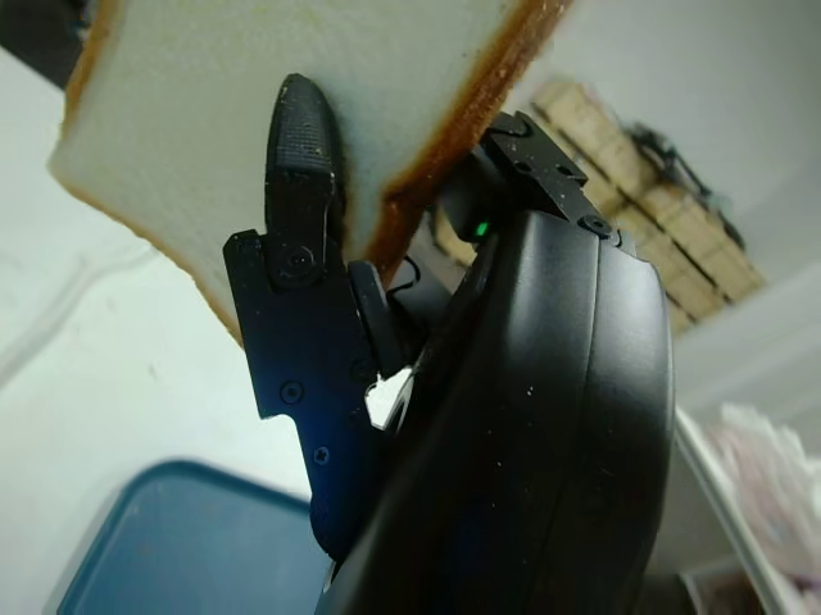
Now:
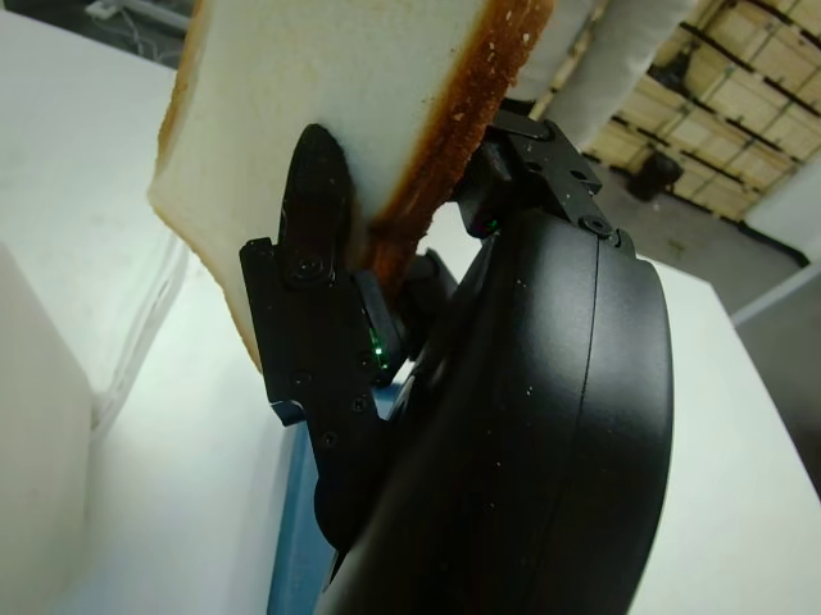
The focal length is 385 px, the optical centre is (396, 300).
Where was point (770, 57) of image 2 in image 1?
[681, 225]
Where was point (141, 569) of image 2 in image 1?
out of view
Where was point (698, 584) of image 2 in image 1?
out of view
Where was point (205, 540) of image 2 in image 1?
out of view
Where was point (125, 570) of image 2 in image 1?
out of view
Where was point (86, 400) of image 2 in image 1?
out of view
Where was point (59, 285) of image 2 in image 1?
out of view
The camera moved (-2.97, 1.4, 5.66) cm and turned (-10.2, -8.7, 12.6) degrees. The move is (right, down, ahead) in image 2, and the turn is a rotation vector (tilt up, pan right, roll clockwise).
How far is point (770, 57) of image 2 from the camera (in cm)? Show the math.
Same point in image 1: (681, 225)
Lens distortion: too large to triangulate
Depth by eye ≈ 256.6 cm
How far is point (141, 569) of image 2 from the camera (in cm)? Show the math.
Same point in image 1: out of view, so can't triangulate
Depth by eye ≈ 17.3 cm
